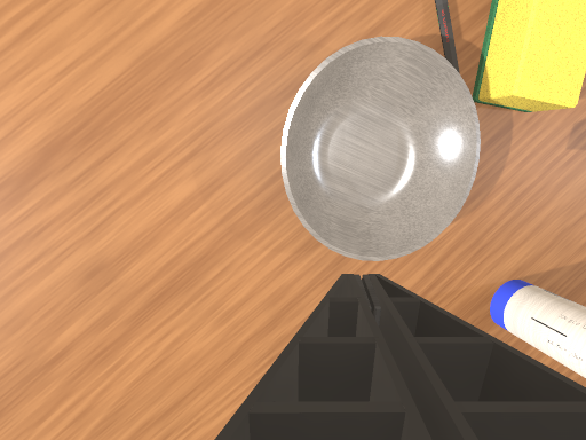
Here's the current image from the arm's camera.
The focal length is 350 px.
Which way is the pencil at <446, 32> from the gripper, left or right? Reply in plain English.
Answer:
Measured against the claw, the pencil at <446, 32> lies right.
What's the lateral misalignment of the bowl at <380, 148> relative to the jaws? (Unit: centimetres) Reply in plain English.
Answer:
Lining my fingers up with the bowl at <380, 148> takes a sideways move of 4.5 centimeters right.
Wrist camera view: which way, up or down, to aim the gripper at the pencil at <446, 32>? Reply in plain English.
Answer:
For the fingers to point right at the pencil at <446, 32>, the wrist-cam view says move up.
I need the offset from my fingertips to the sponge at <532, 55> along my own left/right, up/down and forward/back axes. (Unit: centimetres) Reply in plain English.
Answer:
From the current fingertip position, the sponge at <532, 55> is reached by moving 13.8 centimeters right, 7.8 centimeters up and 16.0 centimeters forward.
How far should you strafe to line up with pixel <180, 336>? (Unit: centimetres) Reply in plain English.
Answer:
The sideways correction needed to align the end effector with pixel <180, 336> is 10.0 centimeters left.
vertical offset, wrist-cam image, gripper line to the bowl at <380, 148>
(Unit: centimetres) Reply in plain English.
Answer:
In the gripper frame, the vertical correction needed to align with the bowl at <380, 148> is 1.7 centimeters up.
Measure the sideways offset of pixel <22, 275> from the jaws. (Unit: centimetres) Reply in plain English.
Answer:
The side offset from the fingertips to pixel <22, 275> works out to 18.7 centimeters left.
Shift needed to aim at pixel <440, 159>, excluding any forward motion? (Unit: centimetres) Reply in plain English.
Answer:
The sideways and vertical offset from the gripper's axis to pixel <440, 159> is 8.9 centimeters right and 0.9 centimeters up.
